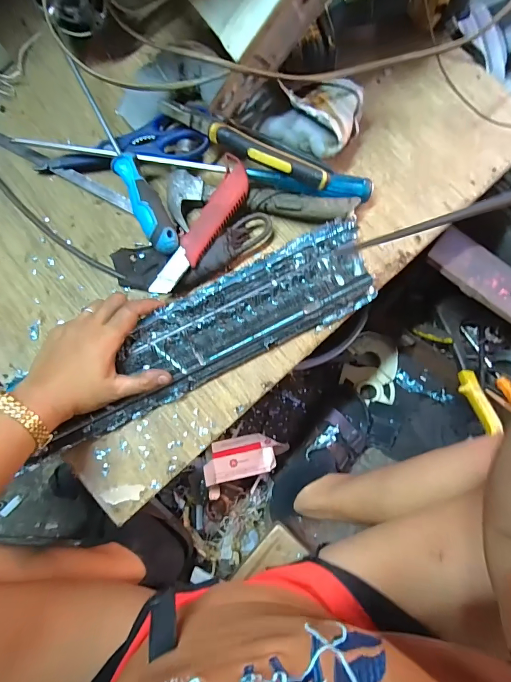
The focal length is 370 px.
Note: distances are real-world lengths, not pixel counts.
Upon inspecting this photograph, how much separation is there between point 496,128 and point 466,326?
1.116ft

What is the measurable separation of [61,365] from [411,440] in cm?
58.0

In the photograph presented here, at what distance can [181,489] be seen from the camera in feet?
2.250

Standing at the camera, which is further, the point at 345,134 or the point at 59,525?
the point at 59,525

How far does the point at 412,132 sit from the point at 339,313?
226 mm

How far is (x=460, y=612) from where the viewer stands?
1.158ft

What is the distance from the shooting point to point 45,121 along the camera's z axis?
1.434 ft

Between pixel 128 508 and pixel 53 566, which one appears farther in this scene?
pixel 53 566

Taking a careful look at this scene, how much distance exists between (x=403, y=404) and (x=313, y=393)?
164 millimetres

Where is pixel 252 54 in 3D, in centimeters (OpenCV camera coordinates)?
(-0.2, -25.9, 33.4)

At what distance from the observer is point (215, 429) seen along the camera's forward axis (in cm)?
39.3

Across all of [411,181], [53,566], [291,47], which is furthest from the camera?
[53,566]

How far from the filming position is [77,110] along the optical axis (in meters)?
0.440

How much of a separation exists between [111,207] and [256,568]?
517mm

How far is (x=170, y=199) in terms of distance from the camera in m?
0.400

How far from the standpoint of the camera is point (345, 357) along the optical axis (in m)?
0.679

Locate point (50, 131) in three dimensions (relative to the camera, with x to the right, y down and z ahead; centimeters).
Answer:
(-24.1, -24.6, 43.4)

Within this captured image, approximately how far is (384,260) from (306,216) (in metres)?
0.099

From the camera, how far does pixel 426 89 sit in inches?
16.66

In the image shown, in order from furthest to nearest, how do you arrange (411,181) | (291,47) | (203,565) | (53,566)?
(203,565) → (53,566) → (411,181) → (291,47)

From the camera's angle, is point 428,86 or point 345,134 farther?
point 428,86

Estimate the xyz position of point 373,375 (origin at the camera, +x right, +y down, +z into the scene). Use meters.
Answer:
(0.217, 0.063, 0.678)

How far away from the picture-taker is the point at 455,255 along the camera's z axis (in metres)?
0.511
